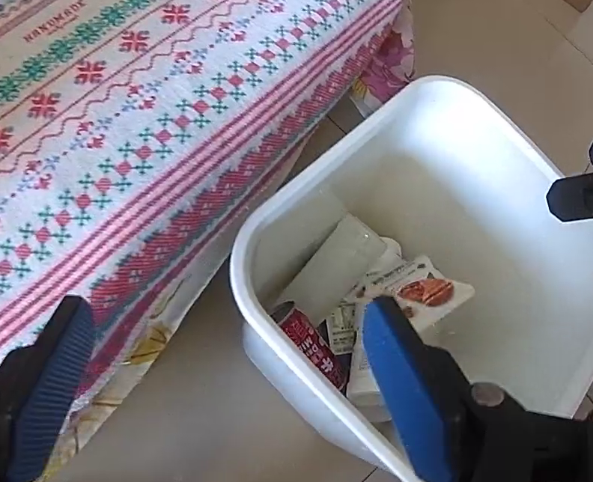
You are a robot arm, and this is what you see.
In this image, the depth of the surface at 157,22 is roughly 21.2 cm.
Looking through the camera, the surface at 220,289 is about 47.7 cm away.
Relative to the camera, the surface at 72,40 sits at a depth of 20.0 cm.
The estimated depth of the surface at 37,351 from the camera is 8.3 cm.
